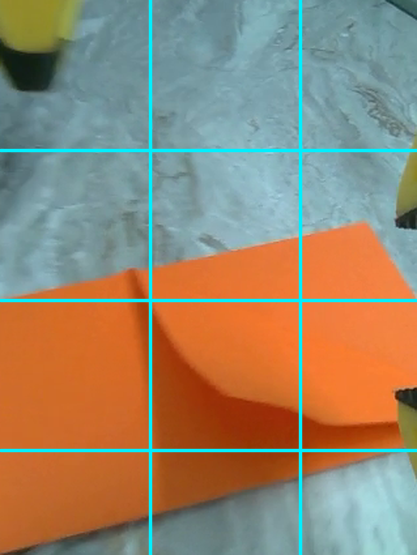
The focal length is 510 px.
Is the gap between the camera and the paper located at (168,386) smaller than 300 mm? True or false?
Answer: true
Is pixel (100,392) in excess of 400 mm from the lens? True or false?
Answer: false
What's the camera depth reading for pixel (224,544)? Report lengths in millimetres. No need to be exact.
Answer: 129
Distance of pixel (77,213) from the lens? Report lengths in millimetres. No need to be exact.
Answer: 228
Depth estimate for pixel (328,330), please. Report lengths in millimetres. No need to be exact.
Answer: 173
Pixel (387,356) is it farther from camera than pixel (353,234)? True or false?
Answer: false
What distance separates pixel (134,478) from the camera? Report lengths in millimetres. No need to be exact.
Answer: 143
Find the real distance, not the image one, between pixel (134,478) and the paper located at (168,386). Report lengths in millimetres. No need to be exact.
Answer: 31
